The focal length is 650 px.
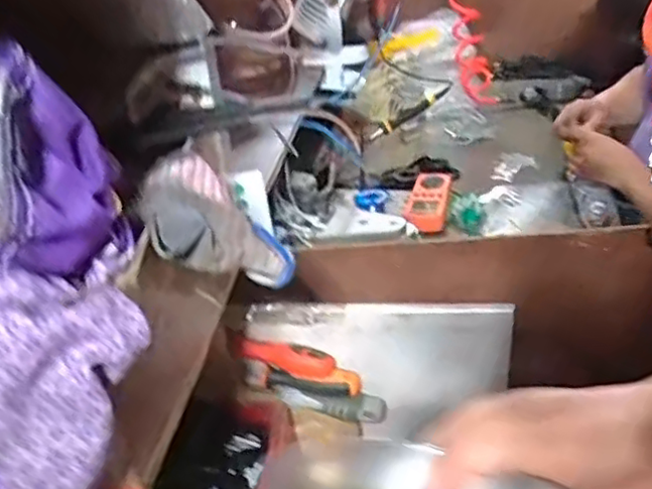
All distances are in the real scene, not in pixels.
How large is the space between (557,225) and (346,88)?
1.308ft

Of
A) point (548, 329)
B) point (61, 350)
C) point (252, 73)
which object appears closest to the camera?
point (61, 350)

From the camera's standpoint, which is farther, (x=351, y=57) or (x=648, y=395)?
(x=351, y=57)

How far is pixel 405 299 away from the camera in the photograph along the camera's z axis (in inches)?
24.35

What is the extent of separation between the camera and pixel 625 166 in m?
1.034

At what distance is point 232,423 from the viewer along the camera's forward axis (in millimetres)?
691

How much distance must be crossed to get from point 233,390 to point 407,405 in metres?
0.186

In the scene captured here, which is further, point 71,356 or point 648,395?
point 71,356

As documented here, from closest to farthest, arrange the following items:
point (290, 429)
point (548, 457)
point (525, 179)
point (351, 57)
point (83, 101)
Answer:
point (548, 457) → point (83, 101) → point (290, 429) → point (351, 57) → point (525, 179)

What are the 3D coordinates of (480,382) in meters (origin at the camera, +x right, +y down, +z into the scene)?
(0.160, 0.142, 0.647)

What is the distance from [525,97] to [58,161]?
1.256 metres

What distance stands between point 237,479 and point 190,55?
0.390 meters

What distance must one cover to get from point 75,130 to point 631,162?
3.081 feet

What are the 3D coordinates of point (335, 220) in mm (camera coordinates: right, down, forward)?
(14, -25, 767)

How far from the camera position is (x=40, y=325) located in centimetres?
27.5

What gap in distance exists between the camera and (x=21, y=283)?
12.27 inches

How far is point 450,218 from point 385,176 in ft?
0.634

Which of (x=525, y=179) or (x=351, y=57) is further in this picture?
(x=525, y=179)

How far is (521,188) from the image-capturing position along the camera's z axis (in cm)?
118.9

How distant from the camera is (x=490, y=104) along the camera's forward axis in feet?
4.694

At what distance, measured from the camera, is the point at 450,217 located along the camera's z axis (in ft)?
3.621

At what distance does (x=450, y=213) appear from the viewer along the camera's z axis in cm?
110.3

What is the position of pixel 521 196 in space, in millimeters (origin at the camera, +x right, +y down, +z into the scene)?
(356, -86, 1167)
